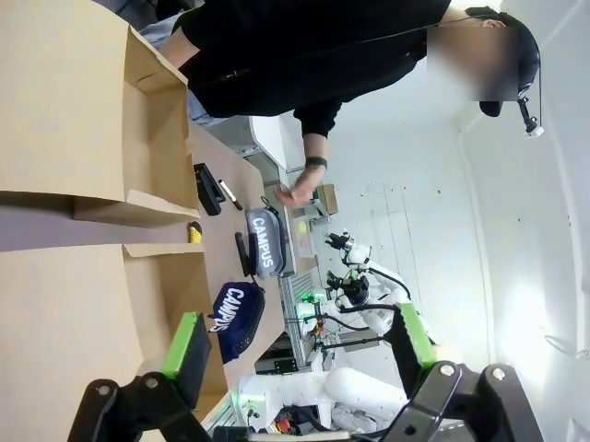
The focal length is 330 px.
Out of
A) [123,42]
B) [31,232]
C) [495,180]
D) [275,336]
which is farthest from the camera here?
[495,180]

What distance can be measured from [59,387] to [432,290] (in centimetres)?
331.4

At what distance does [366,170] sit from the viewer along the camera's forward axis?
3299 millimetres

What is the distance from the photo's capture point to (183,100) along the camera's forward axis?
19.87 inches

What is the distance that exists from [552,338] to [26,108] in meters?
2.86

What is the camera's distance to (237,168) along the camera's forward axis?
947 millimetres

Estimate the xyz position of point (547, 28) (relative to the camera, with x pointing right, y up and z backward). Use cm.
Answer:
(158.7, 124.6, -138.6)

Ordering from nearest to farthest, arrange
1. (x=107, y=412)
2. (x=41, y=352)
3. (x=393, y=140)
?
1. (x=107, y=412)
2. (x=41, y=352)
3. (x=393, y=140)

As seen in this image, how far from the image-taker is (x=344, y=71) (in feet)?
2.19

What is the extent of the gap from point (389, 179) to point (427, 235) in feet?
2.23

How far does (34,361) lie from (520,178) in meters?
2.86

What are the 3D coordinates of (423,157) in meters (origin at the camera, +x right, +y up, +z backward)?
(1.321, 0.699, -3.216)

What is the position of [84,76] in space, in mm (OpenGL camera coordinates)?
(-211, 150, -265)

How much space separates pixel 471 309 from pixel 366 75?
306.3 centimetres

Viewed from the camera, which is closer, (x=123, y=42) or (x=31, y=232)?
(x=31, y=232)

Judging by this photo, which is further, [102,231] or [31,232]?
[102,231]

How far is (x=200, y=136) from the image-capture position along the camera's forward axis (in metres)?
0.73

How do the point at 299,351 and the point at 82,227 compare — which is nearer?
the point at 82,227

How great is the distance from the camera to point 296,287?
2.18 meters

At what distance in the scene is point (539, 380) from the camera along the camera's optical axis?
77.63 inches

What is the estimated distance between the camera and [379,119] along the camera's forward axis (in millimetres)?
3098

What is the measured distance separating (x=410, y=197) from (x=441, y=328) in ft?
4.46

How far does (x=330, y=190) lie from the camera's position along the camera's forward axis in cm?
253.8
